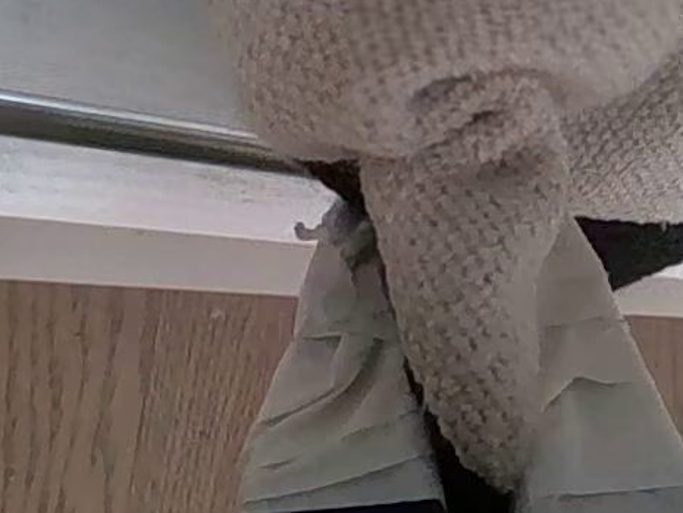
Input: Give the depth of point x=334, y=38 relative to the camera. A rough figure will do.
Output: 10 cm
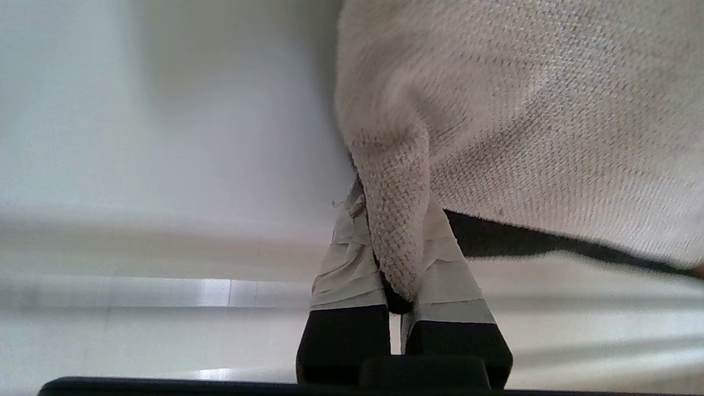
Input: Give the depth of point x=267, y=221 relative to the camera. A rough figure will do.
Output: 19 cm
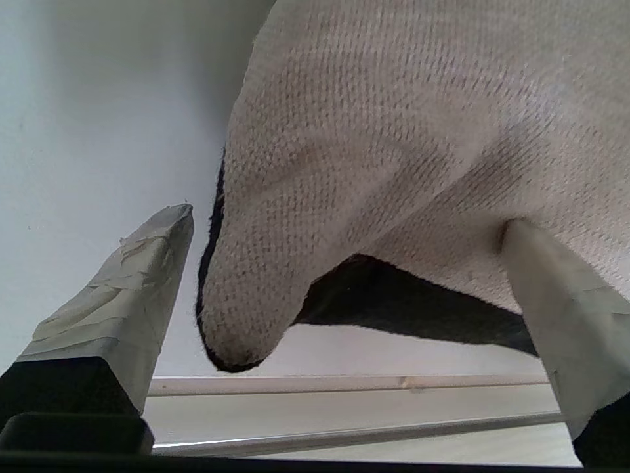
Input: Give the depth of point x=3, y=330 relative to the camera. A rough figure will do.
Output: 16 cm
